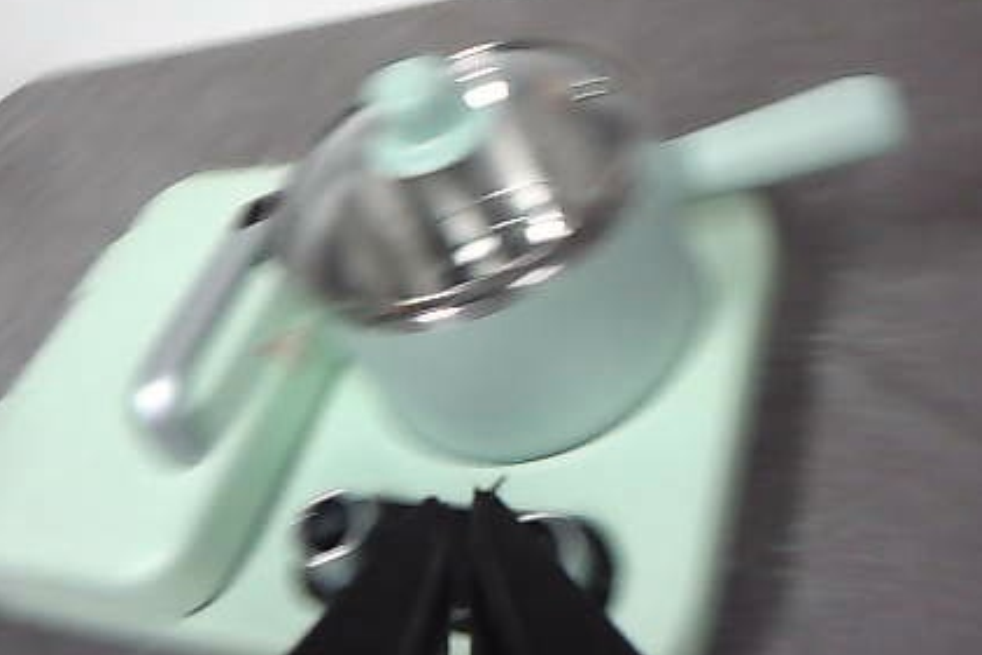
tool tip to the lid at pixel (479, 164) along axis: 0.271 meters
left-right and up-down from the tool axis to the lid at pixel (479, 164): right by 0.009 meters and down by 0.028 meters
